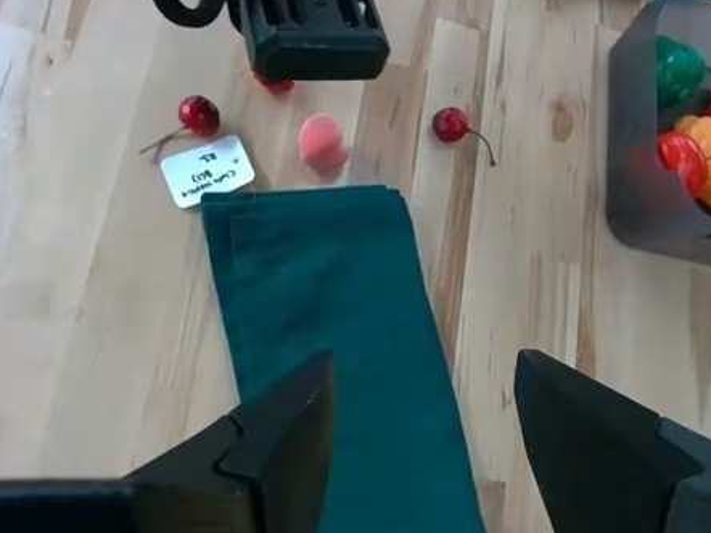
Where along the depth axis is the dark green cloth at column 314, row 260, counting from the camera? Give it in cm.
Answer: 31.5 centimetres
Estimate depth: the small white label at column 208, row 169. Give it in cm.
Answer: 31.9 centimetres
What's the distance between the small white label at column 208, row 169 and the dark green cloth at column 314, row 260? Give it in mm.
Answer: 86 millimetres
